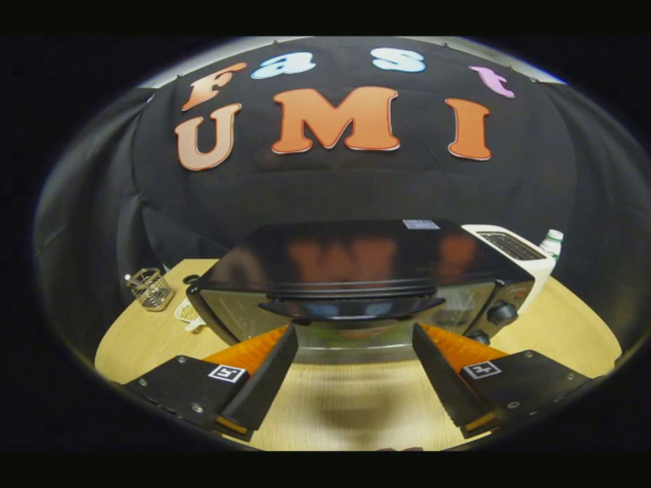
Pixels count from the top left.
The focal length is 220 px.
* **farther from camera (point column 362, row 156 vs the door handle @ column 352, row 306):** point column 362, row 156
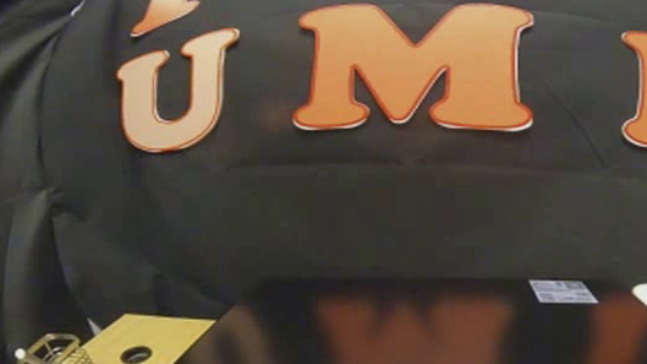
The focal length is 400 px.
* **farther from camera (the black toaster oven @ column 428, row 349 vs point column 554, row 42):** point column 554, row 42
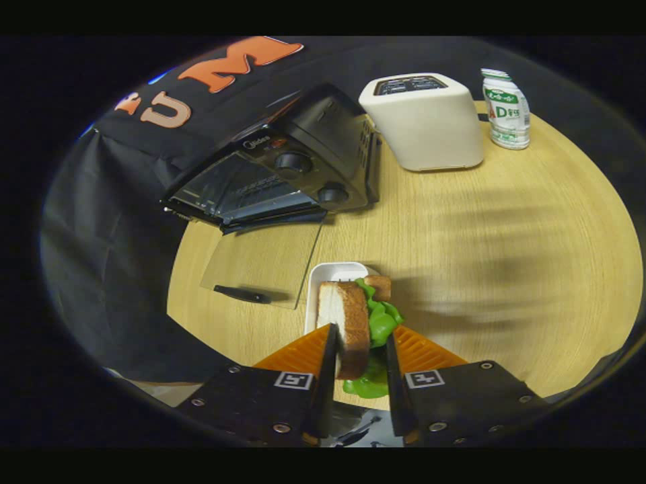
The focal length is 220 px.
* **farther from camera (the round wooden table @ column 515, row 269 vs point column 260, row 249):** point column 260, row 249
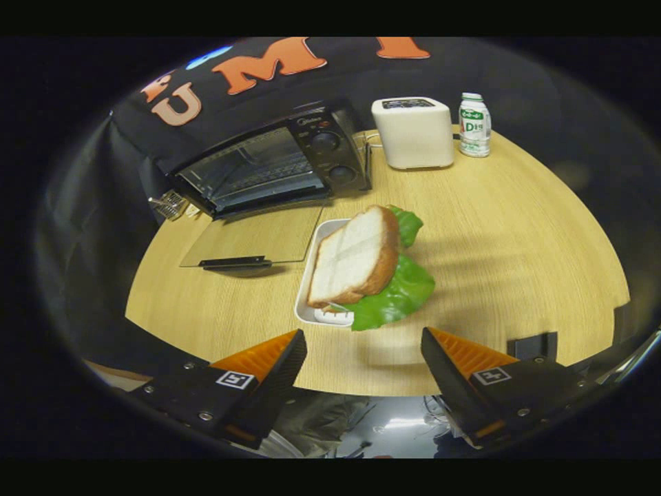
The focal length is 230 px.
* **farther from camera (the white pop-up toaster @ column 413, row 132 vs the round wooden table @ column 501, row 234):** white pop-up toaster
